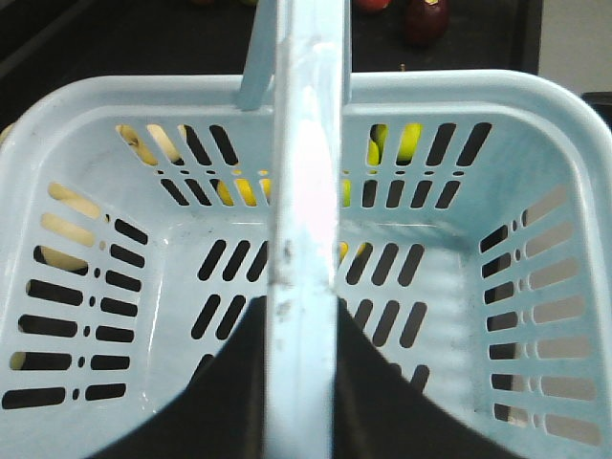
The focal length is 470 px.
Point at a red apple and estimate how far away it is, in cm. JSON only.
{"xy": [430, 24], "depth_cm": 83.5}
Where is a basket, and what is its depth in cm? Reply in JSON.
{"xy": [472, 276], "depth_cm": 30.9}
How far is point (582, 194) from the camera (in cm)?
19.8
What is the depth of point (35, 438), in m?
0.227
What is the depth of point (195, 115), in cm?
22.9
